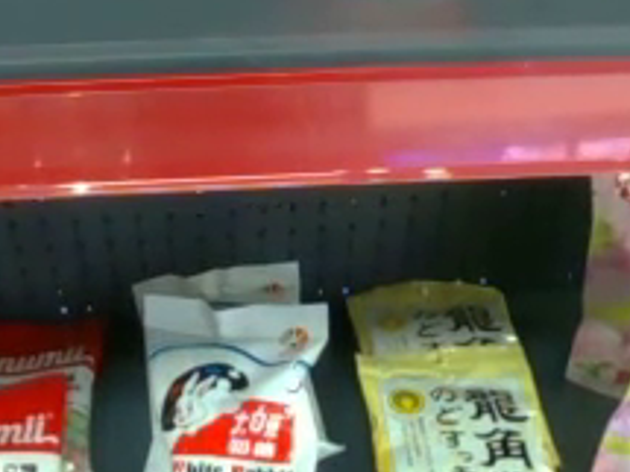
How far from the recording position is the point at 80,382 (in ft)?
2.420

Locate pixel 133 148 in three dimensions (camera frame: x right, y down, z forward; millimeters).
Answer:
(-64, -30, 334)

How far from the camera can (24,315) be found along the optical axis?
825 mm

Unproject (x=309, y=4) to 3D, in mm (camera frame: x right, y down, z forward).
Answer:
(-3, -87, 366)

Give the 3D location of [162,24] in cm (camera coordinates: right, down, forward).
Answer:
(-5.7, -7.7, 35.2)

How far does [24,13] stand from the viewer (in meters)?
0.356

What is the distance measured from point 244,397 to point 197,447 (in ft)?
0.173

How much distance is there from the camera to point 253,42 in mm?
341

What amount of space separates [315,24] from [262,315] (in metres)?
0.436

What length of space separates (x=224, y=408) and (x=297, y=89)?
1.376 ft

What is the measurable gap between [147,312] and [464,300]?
283 millimetres

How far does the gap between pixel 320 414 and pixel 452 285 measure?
192 millimetres

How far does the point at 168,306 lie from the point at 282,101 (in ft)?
1.496

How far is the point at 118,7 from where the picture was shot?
1.187ft

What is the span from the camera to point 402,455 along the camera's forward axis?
28.55 inches

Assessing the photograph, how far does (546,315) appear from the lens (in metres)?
0.866

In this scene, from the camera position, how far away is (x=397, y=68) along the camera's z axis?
0.340 m

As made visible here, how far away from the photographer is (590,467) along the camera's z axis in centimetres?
76.3
